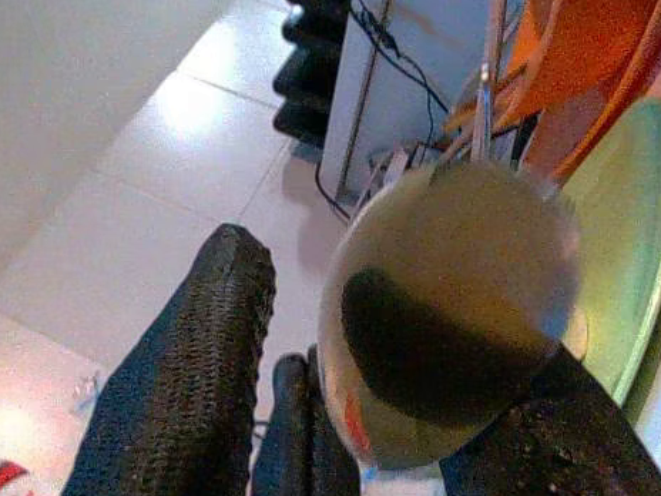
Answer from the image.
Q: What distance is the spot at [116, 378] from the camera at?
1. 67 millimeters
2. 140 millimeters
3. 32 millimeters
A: 1
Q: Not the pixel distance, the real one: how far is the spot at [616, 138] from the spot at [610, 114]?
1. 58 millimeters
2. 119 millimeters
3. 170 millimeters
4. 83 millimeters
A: 4
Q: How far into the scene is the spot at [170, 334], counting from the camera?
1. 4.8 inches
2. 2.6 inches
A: 2
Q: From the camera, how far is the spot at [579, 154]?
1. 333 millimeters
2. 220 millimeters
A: 1
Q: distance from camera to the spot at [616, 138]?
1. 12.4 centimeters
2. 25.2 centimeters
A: 2
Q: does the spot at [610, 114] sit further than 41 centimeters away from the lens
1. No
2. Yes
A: 1
